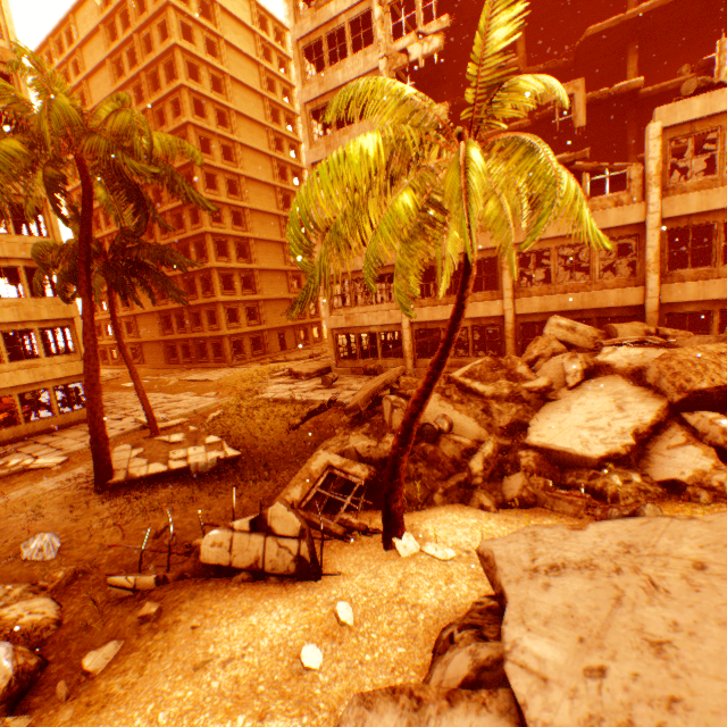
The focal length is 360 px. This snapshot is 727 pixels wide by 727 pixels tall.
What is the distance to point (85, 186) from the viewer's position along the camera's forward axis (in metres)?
11.0

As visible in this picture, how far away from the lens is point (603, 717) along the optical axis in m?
2.13

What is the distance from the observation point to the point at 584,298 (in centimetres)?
1462

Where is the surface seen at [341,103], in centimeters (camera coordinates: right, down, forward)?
(-35, -414, 580)

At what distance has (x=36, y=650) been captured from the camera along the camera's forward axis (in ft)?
17.3

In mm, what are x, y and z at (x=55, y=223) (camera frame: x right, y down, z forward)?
(-15855, -7212, 18688)

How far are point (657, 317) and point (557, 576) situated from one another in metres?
14.2

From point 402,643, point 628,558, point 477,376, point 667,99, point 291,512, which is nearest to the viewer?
point 628,558

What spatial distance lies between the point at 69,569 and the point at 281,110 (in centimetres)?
4730

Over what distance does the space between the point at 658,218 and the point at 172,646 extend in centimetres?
1774

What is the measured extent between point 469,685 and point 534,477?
5818 mm

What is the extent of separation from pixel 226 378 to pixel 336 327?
11052 millimetres

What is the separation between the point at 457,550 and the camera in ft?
20.4

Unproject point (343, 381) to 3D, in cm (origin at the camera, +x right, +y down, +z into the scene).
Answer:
(-106, 94, 1933)

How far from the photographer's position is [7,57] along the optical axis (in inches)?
676

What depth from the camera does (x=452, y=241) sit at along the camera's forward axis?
7.92 m

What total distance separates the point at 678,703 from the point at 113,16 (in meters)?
52.9

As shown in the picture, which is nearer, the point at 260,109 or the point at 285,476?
the point at 285,476

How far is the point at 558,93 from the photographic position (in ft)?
23.6

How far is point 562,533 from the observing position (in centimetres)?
378

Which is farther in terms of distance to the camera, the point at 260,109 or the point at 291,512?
the point at 260,109

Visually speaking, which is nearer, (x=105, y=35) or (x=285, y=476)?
(x=285, y=476)

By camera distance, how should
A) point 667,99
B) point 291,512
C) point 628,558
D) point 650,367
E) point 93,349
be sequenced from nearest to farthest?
1. point 628,558
2. point 291,512
3. point 650,367
4. point 93,349
5. point 667,99
